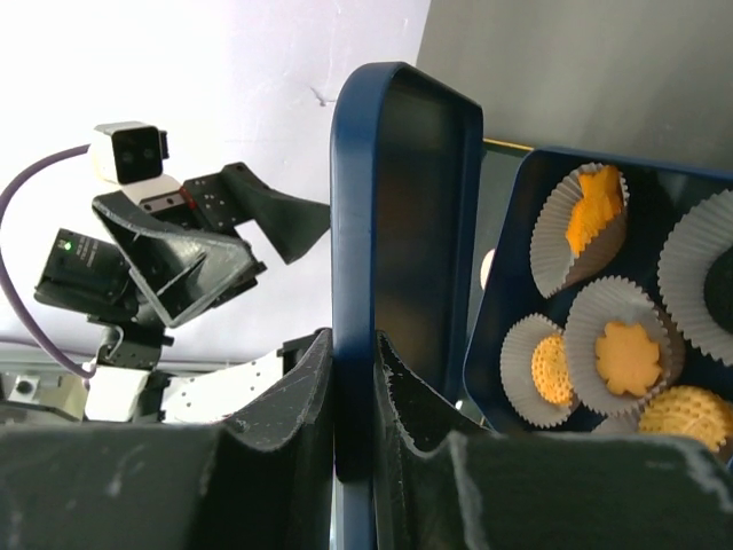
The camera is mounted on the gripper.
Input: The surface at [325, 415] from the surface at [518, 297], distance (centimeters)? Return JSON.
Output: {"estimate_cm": 27.3}
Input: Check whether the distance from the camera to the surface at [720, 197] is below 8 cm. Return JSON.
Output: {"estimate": false}
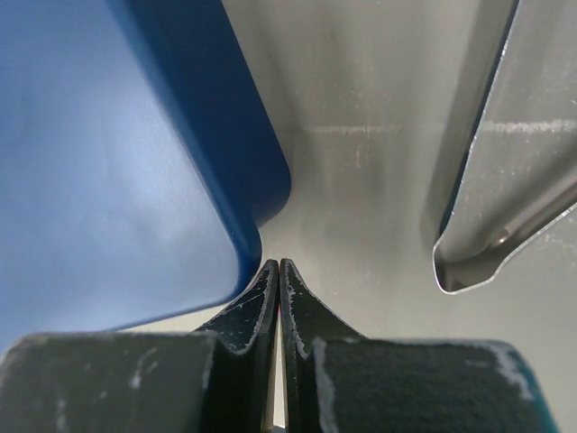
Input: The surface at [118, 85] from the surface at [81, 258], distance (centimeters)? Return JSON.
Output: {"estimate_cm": 7.1}
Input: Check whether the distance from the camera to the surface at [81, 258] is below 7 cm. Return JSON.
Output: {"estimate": false}
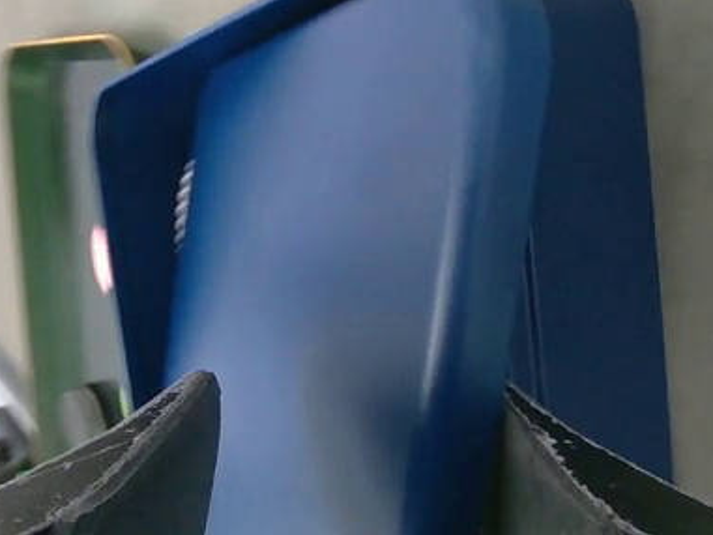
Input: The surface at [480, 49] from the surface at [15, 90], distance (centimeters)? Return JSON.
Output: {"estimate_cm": 38.4}
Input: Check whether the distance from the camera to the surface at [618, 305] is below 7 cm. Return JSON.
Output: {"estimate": false}
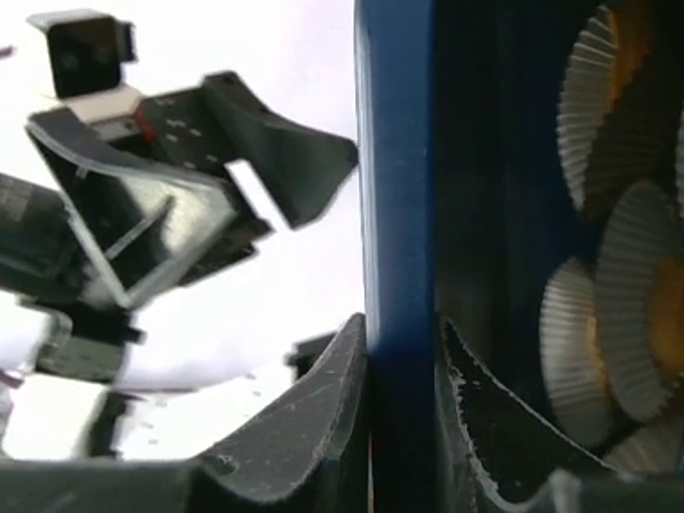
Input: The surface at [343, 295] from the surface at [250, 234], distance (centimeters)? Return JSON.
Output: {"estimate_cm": 55.2}
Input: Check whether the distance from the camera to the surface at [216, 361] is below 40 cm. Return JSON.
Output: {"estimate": false}
